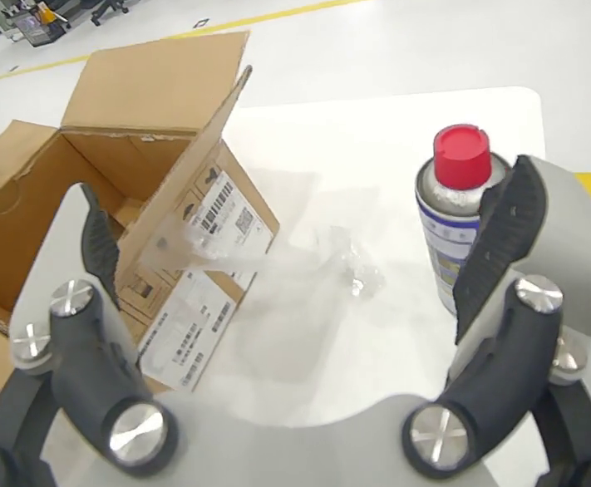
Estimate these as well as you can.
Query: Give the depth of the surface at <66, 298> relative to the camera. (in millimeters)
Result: approximately 85 mm
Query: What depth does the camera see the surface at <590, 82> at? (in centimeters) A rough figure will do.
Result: approximately 134 cm
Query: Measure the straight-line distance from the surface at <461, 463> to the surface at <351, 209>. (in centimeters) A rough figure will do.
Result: approximately 44 cm
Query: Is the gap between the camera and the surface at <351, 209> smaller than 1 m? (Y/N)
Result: Y
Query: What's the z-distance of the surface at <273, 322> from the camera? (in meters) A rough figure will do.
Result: approximately 0.45 m
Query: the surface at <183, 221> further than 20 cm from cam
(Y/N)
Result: Y
